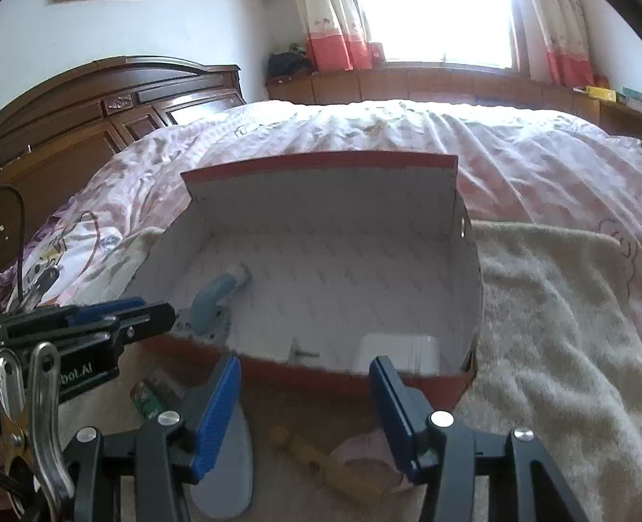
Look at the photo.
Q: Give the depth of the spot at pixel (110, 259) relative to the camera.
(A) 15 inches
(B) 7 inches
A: (A) 15 inches
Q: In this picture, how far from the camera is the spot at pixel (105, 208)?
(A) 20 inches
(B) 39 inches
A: (A) 20 inches
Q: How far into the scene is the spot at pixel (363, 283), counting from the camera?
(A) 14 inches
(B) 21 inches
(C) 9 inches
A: (C) 9 inches
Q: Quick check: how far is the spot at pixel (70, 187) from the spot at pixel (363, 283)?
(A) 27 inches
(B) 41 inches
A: (B) 41 inches
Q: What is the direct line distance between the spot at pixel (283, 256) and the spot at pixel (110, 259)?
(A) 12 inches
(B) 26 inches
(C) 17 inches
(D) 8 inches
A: (A) 12 inches
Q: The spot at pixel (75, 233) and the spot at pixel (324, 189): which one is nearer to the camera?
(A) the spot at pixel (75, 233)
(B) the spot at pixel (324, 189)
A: (B) the spot at pixel (324, 189)
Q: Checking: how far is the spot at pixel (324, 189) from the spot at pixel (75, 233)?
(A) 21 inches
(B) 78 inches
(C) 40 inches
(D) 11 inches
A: (A) 21 inches
